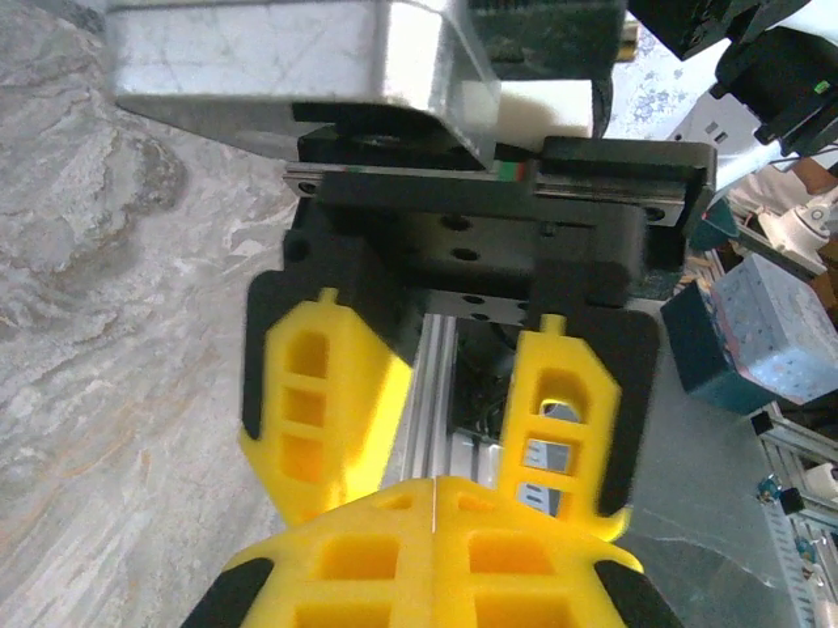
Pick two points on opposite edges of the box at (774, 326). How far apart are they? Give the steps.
True span ≈ 20.4 cm
Edge pixels: (742, 262), (811, 399)
Apparent span = √((811 − 742)² + (399 − 262)²) = 153 px
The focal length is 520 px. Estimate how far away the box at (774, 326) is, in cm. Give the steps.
Distance = focal length × true span ÷ apparent span = 520 × 20.4 ÷ 153 = 69.3 cm
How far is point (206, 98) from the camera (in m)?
0.06
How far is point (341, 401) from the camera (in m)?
0.11
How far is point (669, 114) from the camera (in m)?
0.57
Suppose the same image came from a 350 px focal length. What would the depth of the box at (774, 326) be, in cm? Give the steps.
Distance = focal length × true span ÷ apparent span = 350 × 20.4 ÷ 153 = 46.7 cm
